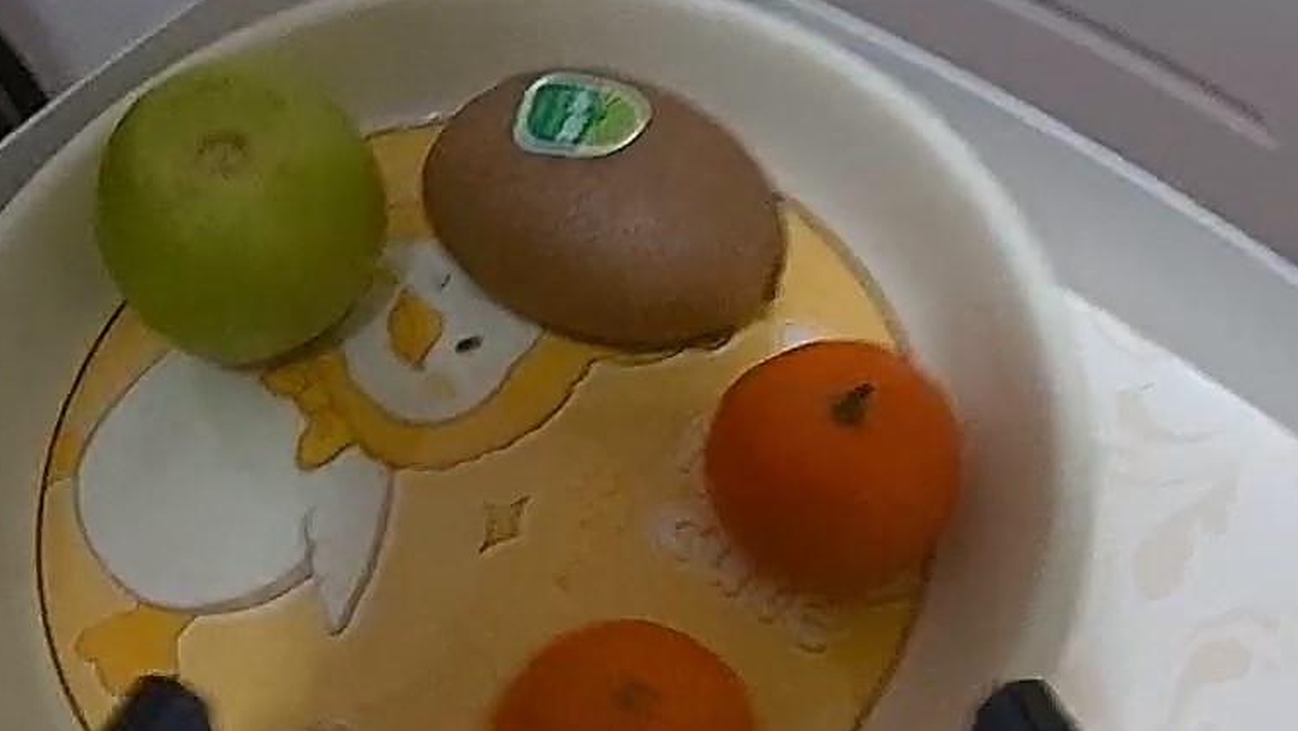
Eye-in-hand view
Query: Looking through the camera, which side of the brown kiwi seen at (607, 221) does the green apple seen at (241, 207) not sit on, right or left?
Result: Right
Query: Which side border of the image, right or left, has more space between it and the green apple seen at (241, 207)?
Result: Right
